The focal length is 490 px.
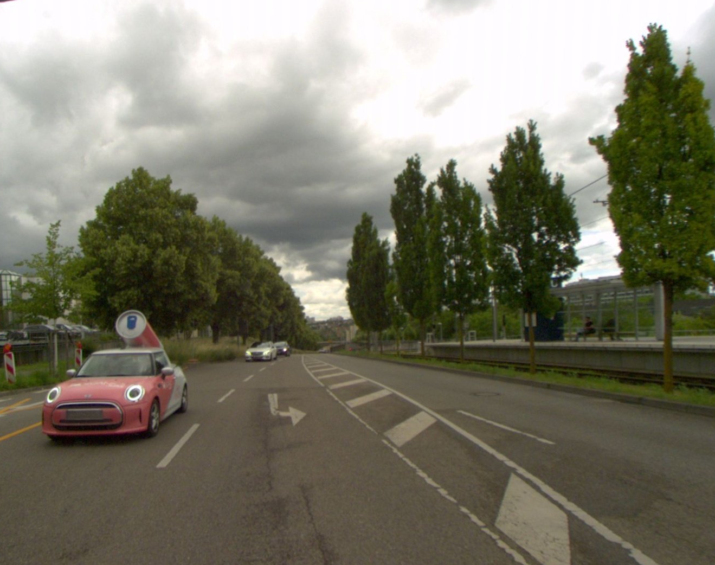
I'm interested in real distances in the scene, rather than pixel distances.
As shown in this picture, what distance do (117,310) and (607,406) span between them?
23.2 m

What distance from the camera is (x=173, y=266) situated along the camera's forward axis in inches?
970

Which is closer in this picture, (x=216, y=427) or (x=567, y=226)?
(x=216, y=427)

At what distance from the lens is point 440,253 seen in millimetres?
22723

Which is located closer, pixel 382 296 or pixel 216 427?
pixel 216 427

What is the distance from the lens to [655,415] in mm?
9866

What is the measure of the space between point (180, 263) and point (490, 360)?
64.4ft

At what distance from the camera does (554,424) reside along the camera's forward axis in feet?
29.9

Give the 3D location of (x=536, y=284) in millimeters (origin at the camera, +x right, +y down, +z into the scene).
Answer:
(5342, 170, 16689)

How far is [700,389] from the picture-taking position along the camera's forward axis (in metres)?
14.8

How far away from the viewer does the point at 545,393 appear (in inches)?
519

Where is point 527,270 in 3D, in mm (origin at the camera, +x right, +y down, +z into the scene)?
(5158, -295, 16976)

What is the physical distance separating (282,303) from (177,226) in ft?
108

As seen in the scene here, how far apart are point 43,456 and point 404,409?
707 centimetres

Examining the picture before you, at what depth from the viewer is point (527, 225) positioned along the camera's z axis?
16.8m

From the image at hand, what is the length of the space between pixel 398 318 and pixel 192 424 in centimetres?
2486

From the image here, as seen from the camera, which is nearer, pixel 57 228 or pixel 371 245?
pixel 57 228

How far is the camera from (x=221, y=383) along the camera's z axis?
17.3 m

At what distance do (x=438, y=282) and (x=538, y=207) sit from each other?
643 cm

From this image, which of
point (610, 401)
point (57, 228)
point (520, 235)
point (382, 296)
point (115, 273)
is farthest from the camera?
point (382, 296)

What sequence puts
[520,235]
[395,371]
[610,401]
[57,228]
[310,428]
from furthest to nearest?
[395,371], [57,228], [520,235], [610,401], [310,428]

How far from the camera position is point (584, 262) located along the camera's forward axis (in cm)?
1702

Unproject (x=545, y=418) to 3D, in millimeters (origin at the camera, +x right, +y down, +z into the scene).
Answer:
(3301, 2525, 9501)
